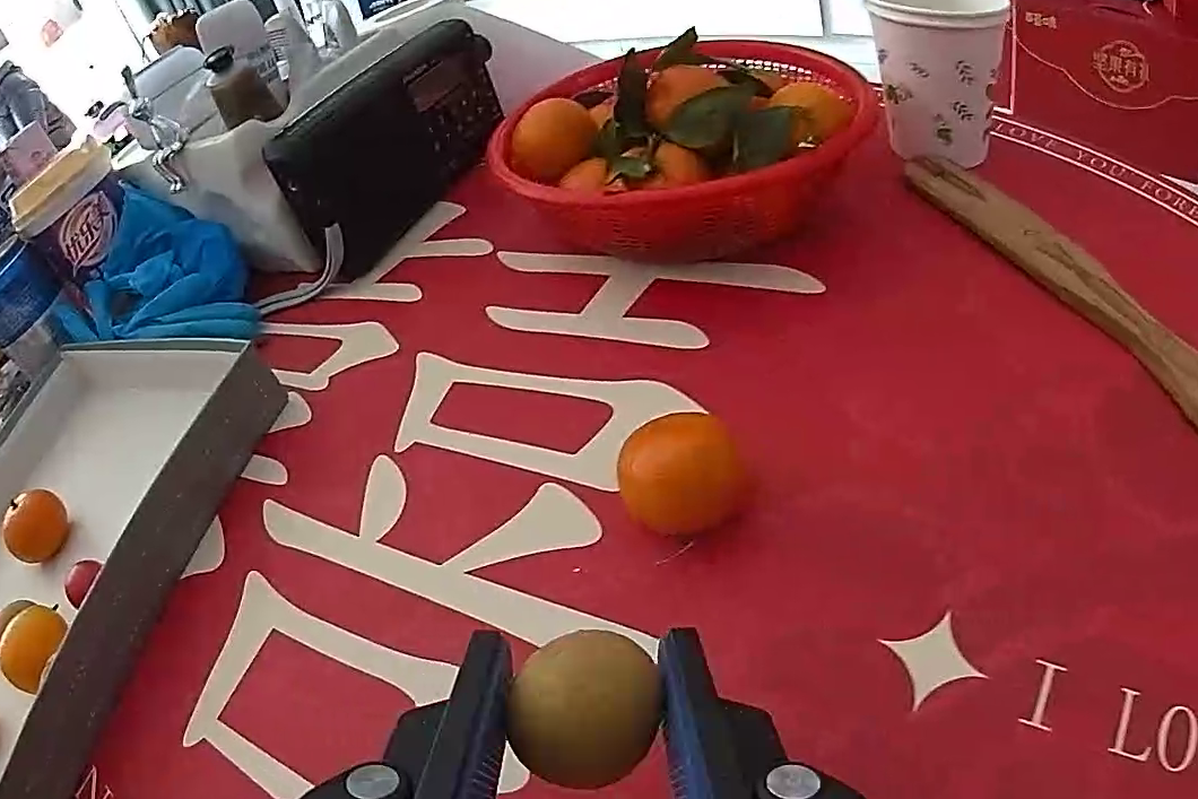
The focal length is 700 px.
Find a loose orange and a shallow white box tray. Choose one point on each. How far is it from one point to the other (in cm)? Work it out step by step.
Loose orange: at (680, 474), depth ~ 17.7 cm
Shallow white box tray: at (127, 423), depth ~ 32.1 cm
Difference across the image ~ 27.5 cm
Depth difference = 32.1 - 17.7 = 14.4 cm
Distance = sqrt(difference across the image**2 + depth difference**2) = sqrt(27.5**2 + 14.4**2) = 31.0 cm
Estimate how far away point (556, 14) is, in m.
1.489
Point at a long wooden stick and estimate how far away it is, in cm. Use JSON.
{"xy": [1178, 389], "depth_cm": 16.9}
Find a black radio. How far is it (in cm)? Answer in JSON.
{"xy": [398, 135], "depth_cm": 32.6}
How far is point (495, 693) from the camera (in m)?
0.102
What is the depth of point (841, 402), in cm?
21.2
